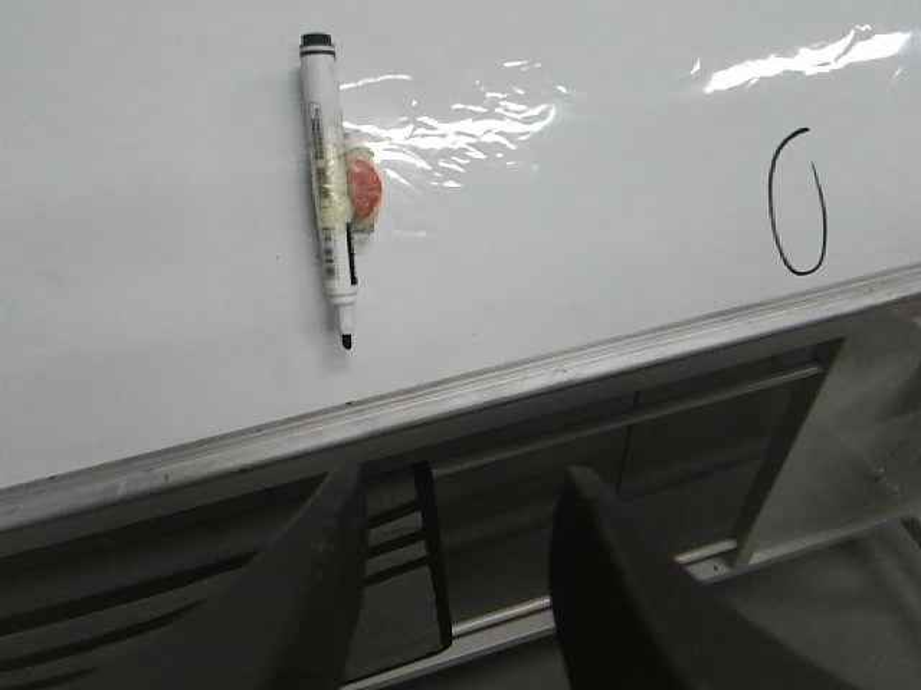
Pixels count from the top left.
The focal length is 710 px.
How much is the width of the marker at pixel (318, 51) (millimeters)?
about 15 mm
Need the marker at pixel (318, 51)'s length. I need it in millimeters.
about 135 mm
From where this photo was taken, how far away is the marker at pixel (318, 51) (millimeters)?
about 291 mm
